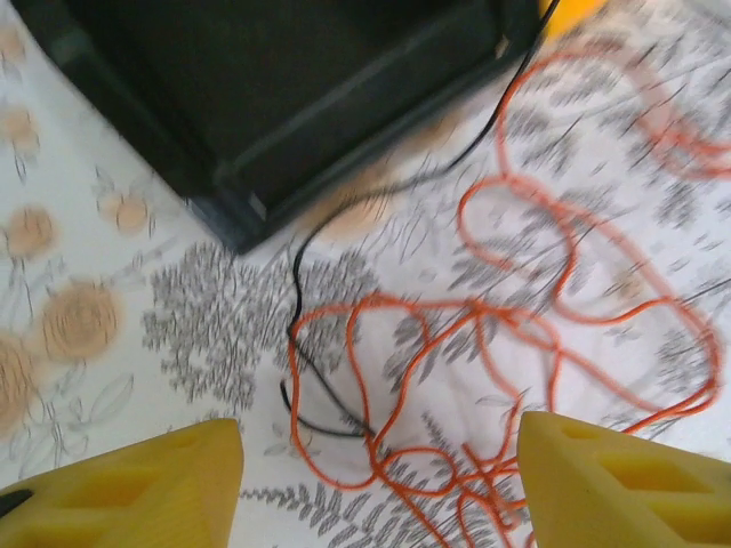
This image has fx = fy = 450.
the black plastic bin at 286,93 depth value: 0.168m.
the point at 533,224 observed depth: 0.162m.
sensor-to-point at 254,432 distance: 0.153m.
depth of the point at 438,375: 0.155m.
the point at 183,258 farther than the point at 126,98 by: 0.064m.
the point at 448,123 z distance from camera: 0.168m.
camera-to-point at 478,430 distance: 0.152m.
